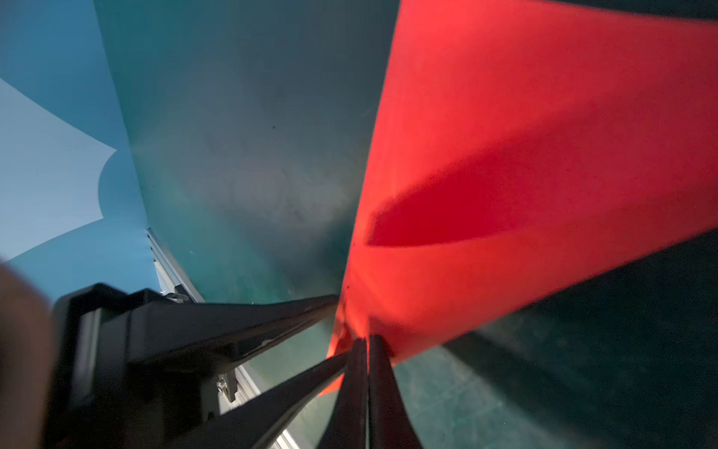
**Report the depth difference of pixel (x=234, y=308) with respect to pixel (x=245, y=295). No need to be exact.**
-12 cm

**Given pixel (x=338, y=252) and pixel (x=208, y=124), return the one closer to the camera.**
pixel (x=338, y=252)

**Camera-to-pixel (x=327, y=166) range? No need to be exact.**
12 cm

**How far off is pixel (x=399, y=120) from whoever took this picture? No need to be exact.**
9 cm

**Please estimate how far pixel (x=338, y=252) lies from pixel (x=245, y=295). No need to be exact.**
15 cm

